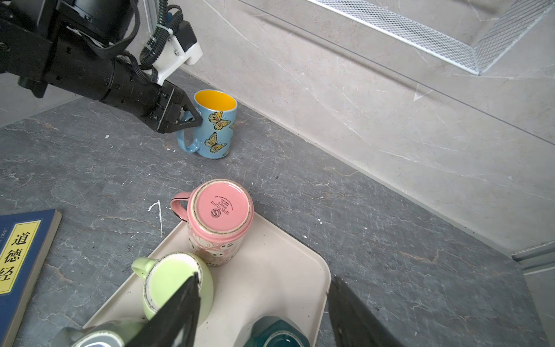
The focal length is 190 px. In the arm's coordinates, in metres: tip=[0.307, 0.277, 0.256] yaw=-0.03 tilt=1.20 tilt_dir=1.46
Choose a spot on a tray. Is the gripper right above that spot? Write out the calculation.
Tray: pixel (279, 240)
Where the gripper would land: (229, 332)
Offset right in the picture ≈ 0.074 m
Offset up in the picture ≈ 0.131 m
Picture right, in the arm's axes = (cos(yaw), sin(yaw)) = (cos(-0.03), sin(-0.03)) = (1.000, -0.030)
Picture up, in the arm's axes = (-sin(yaw), cos(yaw)) = (0.030, 1.000)
Move = offset right × picture right + offset up × picture up = 0.074 × (1.000, -0.030) + 0.131 × (0.030, 1.000) = (0.078, 0.129) m
New position = tip + move = (0.307, 0.277) + (0.078, 0.129) = (0.385, 0.406) m
Distance to move = √(0.078² + 0.129²) = 0.151 m
Lined up (within 0.02 m)? 0.151 ≥ 0.02, so no
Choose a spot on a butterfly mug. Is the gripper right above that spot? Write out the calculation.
Butterfly mug: pixel (218, 125)
Where the gripper would land: (229, 332)
Offset right in the picture ≈ -0.072 m
Offset up in the picture ≈ 0.295 m
Picture right, in the arm's axes = (cos(yaw), sin(yaw)) = (cos(-0.03), sin(-0.03)) = (1.000, -0.030)
Picture up, in the arm's axes = (-sin(yaw), cos(yaw)) = (0.030, 1.000)
Move = offset right × picture right + offset up × picture up = -0.072 × (1.000, -0.030) + 0.295 × (0.030, 1.000) = (-0.063, 0.297) m
New position = tip + move = (0.307, 0.277) + (-0.063, 0.297) = (0.244, 0.574) m
Distance to move = √((-0.063)² + 0.297²) = 0.304 m
Lined up (within 0.02 m)? 0.304 ≥ 0.02, so no
